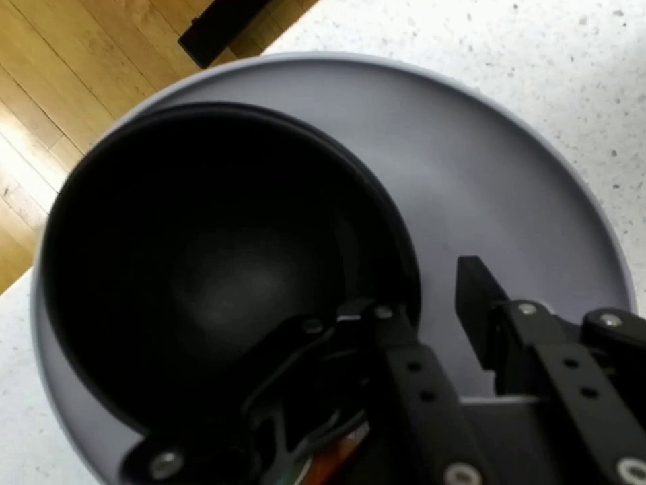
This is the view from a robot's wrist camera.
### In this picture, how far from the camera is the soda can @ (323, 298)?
not in frame

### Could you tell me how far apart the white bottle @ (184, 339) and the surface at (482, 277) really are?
not found

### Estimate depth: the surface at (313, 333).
4.7 inches

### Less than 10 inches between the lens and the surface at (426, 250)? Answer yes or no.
yes

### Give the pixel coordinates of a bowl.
(221, 229)

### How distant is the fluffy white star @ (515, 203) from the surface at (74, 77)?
not in frame

